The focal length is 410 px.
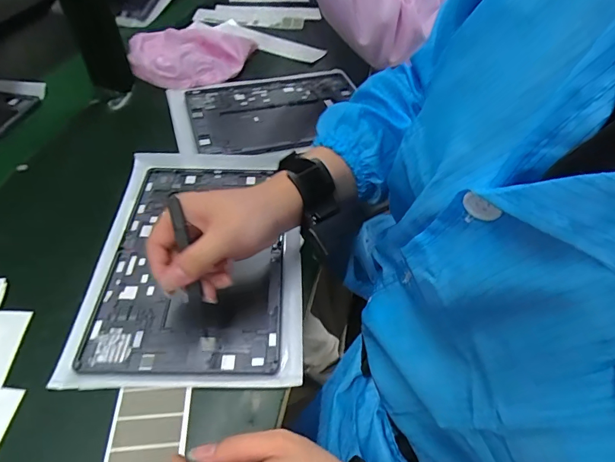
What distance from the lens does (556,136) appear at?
0.174m

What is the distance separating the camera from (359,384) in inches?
16.85

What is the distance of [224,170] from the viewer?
1.644ft

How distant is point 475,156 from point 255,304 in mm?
246

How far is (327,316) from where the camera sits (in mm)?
606

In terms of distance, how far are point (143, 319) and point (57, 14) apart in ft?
2.336

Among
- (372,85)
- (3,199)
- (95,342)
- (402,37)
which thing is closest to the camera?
(95,342)

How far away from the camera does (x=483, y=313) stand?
0.710 feet

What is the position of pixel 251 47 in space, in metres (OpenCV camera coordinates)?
(-0.098, -0.323, 0.716)

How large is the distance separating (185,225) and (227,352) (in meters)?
0.115

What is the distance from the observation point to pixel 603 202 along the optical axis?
0.503 ft

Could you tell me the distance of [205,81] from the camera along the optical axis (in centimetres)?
64.4

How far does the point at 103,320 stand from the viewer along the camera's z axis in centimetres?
36.5

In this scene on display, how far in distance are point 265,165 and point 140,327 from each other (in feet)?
0.795

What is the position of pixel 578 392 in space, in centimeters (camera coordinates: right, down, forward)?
(11.6, 6.9, 17.4)

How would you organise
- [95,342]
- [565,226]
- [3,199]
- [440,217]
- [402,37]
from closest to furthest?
[565,226] < [440,217] < [95,342] < [3,199] < [402,37]

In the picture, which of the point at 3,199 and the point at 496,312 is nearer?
the point at 496,312

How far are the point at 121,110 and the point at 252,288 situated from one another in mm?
370

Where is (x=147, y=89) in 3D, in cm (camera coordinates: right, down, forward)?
(-25.3, -22.4, 64.5)

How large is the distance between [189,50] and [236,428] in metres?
0.575

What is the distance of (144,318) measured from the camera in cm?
36.7

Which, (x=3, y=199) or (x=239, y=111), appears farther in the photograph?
(x=239, y=111)

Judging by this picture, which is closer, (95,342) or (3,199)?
(95,342)
